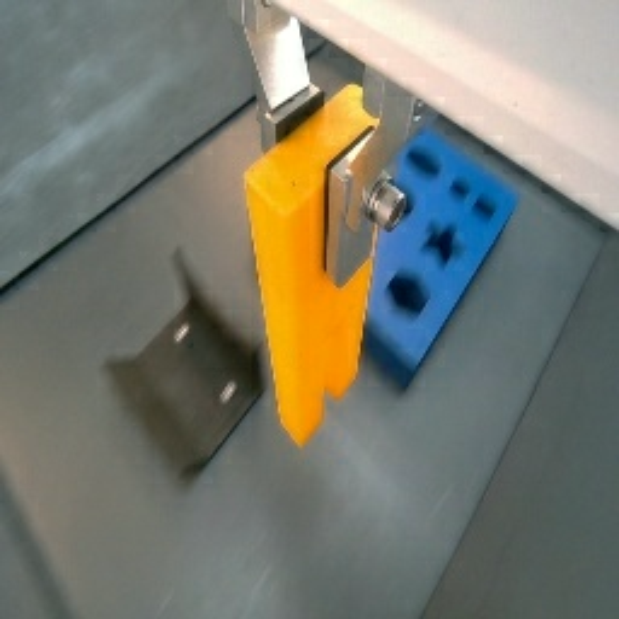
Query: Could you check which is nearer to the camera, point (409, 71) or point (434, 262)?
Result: Point (409, 71).
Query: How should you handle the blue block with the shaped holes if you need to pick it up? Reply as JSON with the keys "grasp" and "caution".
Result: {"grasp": "close the jaws on two opposite outer sides", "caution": "free the jaws first and avoid catching a jaw tip in a hole"}
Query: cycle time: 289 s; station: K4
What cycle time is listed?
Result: The listed cycle time is 289 s.
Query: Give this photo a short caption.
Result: Gripper holding an orange-yellow notched piece
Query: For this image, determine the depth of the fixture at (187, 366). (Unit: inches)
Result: Approximately 15.8 inches.
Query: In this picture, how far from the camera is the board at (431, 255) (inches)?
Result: Approximately 16.2 inches.
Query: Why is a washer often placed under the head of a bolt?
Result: It spreads the clamping load over a wider area and helps protect the surface.
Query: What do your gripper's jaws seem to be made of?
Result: They seem to be made of shiny, silvery metal.
